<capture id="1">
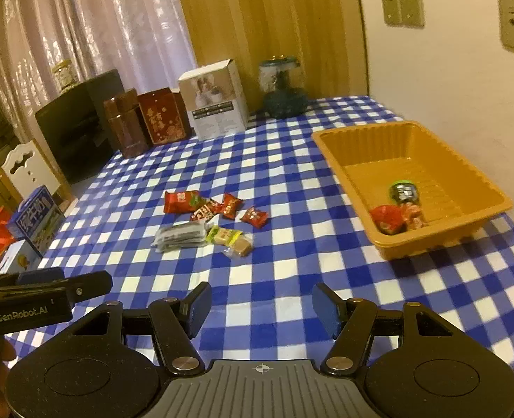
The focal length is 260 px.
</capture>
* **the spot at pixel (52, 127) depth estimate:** 80 centimeters
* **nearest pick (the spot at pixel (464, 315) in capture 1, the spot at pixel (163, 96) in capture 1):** The spot at pixel (464, 315) in capture 1
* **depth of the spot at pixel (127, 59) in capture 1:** 133 centimeters
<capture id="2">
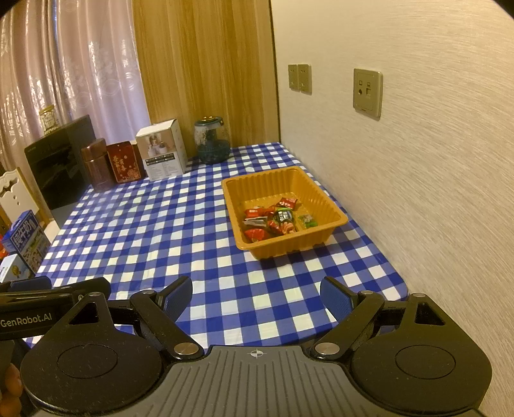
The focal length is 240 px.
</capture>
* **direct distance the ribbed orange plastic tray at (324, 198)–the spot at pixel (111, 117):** 171 centimeters
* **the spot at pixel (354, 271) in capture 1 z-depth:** 28 centimeters
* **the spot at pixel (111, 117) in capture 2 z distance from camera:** 144 centimeters
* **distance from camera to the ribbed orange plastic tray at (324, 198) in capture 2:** 50 centimeters
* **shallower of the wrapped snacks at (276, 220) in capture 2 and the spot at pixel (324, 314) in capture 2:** The spot at pixel (324, 314) in capture 2
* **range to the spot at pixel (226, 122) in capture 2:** 89 centimeters
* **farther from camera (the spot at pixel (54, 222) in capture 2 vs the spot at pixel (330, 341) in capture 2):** The spot at pixel (54, 222) in capture 2
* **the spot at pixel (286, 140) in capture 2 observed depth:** 92 centimeters
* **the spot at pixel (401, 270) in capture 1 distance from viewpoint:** 26 centimeters
